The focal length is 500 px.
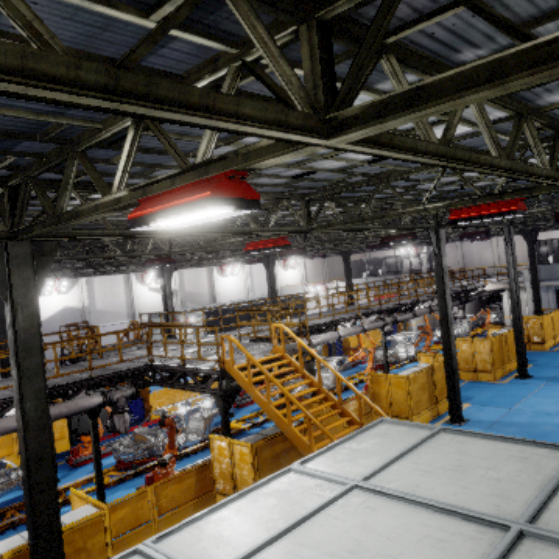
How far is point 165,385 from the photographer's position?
18.0 m

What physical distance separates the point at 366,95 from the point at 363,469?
4.75 meters

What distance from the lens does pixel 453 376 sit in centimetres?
1973

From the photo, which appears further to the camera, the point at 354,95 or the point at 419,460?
the point at 419,460

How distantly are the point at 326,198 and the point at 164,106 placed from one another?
37.4 feet

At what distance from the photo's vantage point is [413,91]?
3354 mm

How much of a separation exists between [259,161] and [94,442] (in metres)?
15.1

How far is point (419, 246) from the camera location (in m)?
54.6

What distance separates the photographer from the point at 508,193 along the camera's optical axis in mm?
10199

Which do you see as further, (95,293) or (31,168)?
(95,293)

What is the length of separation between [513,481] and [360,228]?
1193cm

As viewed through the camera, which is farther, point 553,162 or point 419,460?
point 553,162

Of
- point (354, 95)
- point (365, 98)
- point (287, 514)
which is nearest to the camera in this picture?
point (354, 95)

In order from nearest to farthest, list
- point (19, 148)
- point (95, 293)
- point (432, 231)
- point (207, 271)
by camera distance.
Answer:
point (19, 148), point (432, 231), point (95, 293), point (207, 271)

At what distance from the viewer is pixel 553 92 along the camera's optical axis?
6.71 meters

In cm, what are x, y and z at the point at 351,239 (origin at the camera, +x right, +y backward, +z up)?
(350, -2313, 195)

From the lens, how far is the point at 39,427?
9617 millimetres

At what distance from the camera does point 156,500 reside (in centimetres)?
1460

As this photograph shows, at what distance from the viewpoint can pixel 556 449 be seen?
18.9ft

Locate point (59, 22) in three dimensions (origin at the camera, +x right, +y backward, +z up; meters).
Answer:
(-1.73, -4.21, 2.08)

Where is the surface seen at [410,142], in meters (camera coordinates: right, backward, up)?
(1.34, -4.85, 1.39)

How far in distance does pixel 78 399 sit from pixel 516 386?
19.3 meters

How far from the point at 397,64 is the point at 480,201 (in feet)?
22.5
